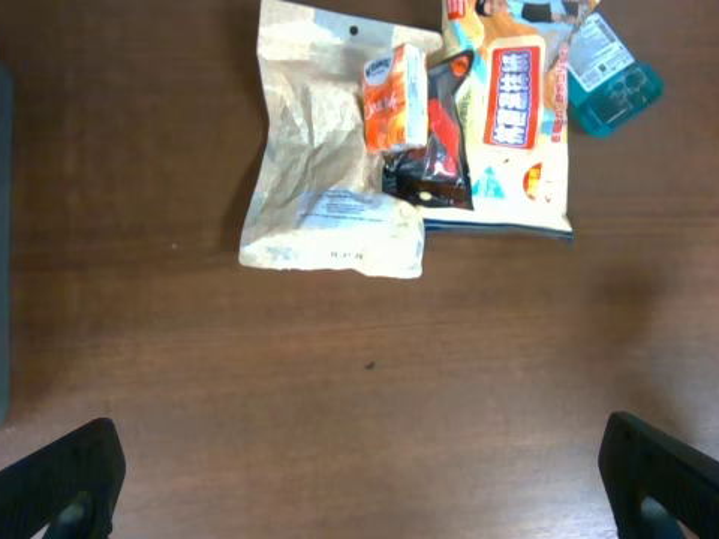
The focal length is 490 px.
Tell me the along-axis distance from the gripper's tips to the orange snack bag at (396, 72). 327 millimetres
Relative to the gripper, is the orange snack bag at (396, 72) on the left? no
